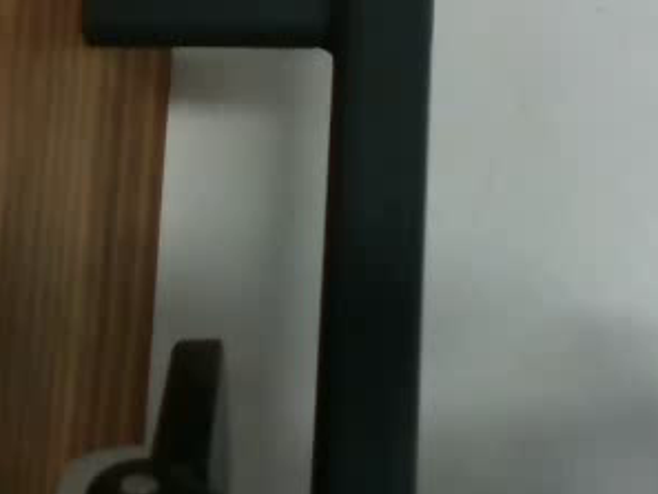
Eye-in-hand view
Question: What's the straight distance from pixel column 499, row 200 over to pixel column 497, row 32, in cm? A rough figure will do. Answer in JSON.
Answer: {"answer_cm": 3}

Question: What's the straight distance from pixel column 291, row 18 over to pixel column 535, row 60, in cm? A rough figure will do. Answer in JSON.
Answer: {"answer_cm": 6}

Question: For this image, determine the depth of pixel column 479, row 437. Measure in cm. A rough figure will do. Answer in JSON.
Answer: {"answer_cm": 24}

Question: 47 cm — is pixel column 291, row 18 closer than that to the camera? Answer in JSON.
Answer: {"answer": true}

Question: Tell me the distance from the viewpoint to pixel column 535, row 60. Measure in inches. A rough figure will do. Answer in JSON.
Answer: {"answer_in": 10}

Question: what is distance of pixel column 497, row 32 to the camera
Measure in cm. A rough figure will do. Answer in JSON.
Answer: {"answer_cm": 25}

